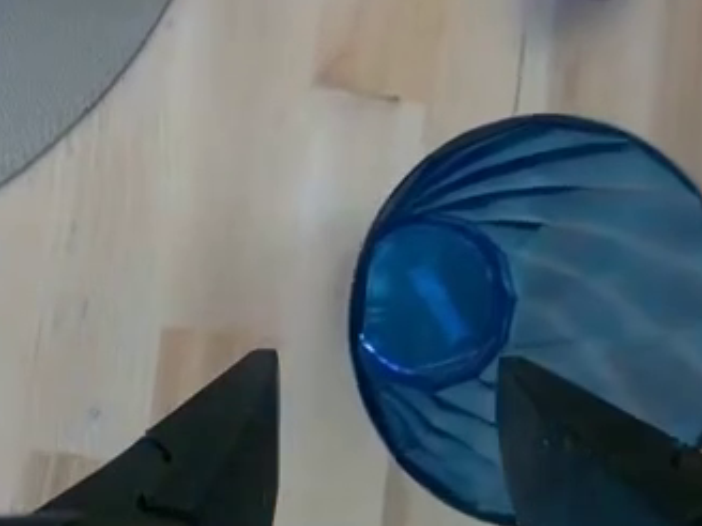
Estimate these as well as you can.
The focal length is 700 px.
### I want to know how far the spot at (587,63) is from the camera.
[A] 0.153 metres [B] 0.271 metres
[B]

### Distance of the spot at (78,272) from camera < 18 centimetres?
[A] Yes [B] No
[B]

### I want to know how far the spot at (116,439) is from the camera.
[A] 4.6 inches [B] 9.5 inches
[B]

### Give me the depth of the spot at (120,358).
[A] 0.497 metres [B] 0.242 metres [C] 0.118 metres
[B]

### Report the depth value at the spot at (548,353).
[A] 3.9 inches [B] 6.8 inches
[B]

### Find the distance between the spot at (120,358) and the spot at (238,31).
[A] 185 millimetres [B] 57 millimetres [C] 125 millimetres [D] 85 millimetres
[C]

